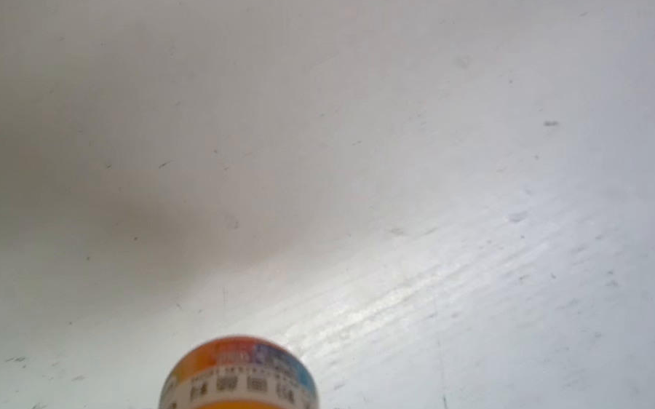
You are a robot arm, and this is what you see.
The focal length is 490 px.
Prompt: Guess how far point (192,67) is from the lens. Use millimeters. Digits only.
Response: 131

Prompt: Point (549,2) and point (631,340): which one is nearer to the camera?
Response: point (549,2)

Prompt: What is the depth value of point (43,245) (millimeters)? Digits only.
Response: 137

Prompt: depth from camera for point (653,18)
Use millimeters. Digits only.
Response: 144

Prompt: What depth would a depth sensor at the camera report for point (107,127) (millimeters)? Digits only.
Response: 132

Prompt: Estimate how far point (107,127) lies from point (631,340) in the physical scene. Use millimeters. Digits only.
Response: 164

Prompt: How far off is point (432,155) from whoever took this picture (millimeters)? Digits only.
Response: 145

